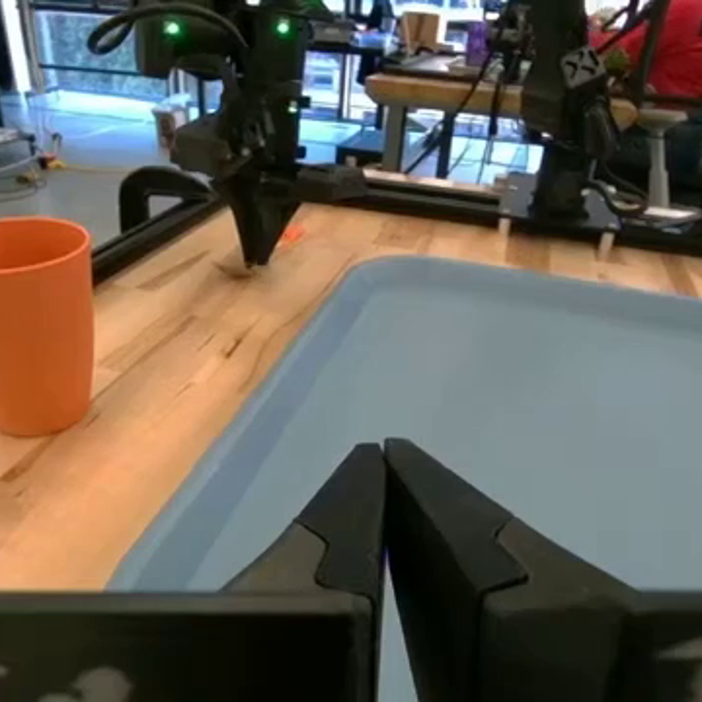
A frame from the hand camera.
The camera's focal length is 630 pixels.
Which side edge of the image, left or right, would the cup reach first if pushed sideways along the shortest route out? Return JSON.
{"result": "left"}

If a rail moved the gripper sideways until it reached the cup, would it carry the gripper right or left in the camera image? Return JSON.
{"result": "left"}

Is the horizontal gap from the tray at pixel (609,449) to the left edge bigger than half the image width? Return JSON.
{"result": "yes"}

